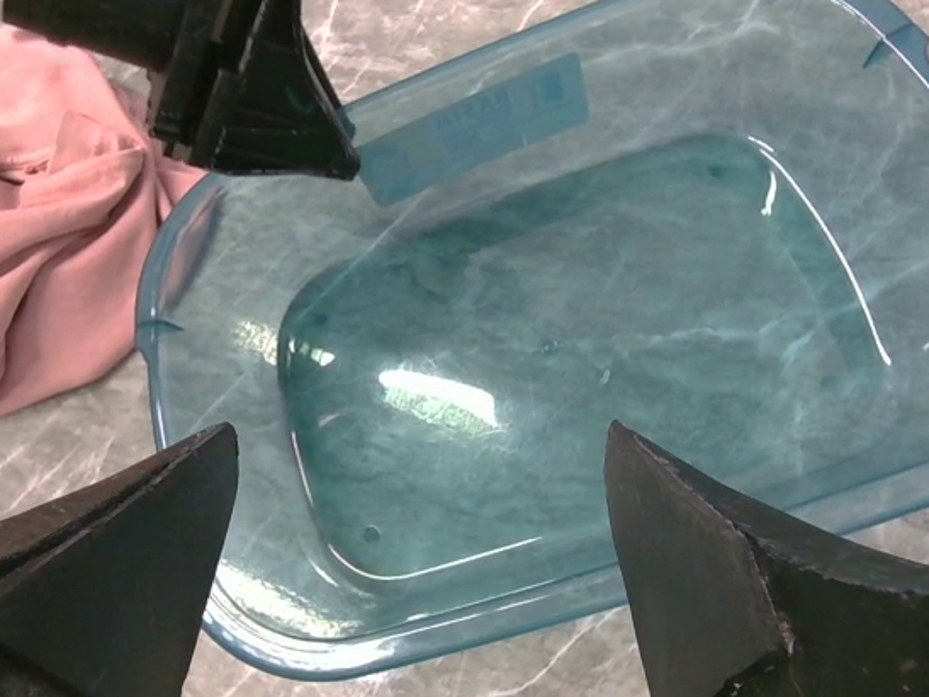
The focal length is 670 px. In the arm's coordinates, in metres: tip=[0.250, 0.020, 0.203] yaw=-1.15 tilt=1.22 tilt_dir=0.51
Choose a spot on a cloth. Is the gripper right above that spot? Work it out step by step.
Cloth: at (29, 191)
Going straight down, the gripper lands at: (530, 522)
Error right in the picture ≈ -0.301 m
Error up in the picture ≈ 0.205 m
Picture right, in the arm's axes = (cos(yaw), sin(yaw)) = (cos(-1.15), sin(-1.15)) = (0.408, -0.913)
Picture up, in the arm's axes = (-sin(yaw), cos(yaw)) = (0.913, 0.408)
Move = error right * picture right + error up * picture up = -0.301 * (0.408, -0.913) + 0.205 * (0.913, 0.408) = (0.064, 0.358) m
Goal = tip + move = (0.250, 0.020) + (0.064, 0.358) = (0.314, 0.378) m
Length of the move = sqrt(0.064^2 + 0.358^2) = 0.364 m
Lined up (within 0.02 m)? 0.364 >= 0.02, so no
